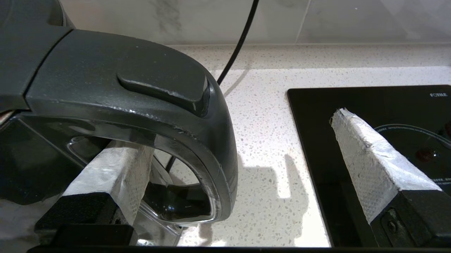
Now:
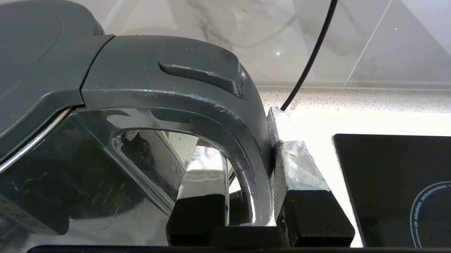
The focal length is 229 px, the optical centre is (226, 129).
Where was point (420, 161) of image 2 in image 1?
[365, 110]
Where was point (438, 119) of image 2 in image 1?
[381, 73]
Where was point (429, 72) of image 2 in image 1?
[370, 24]
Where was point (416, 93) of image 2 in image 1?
[361, 47]
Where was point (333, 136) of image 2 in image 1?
[286, 91]
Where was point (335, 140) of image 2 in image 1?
[289, 95]
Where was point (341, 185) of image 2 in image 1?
[295, 137]
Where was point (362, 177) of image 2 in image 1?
[314, 128]
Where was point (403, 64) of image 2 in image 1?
[347, 15]
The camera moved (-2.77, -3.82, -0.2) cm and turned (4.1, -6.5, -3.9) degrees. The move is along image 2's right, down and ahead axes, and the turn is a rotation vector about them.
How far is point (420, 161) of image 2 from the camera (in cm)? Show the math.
In image 1: (365, 110)
Lens distortion: small
With the camera's turn undone = (365, 110) rotated by (-4.1, 6.5, 3.9) degrees = (404, 137)
Shift in y = 137 − 161 = -24 px
Pixels from centre = 137 − 129 = 8 px
Depth = (focal length × move down − pixels from centre × move ahead) ÷ shift = (229 × (-3.82) − 8 × (-0.2)) ÷ (-24) = (-874.78 − (-1.6)) ÷ (-24) = -873.18 ÷ (-24) = 36.4 cm
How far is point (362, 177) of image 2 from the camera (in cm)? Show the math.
In image 1: (314, 128)
Lens distortion: small
With the camera's turn undone = (314, 128) rotated by (-4.1, 6.5, 3.9) degrees = (345, 152)
Shift in y = 152 − 177 = -25 px
Pixels from centre = 152 − 129 = 23 px
Depth = (focal length × move down − pixels from centre × move ahead) ÷ shift = (229 × (-3.82) − 23 × (-0.2)) ÷ (-25) = (-874.78 − (-4.6)) ÷ (-25) = -870.18 ÷ (-25) = 34.8 cm
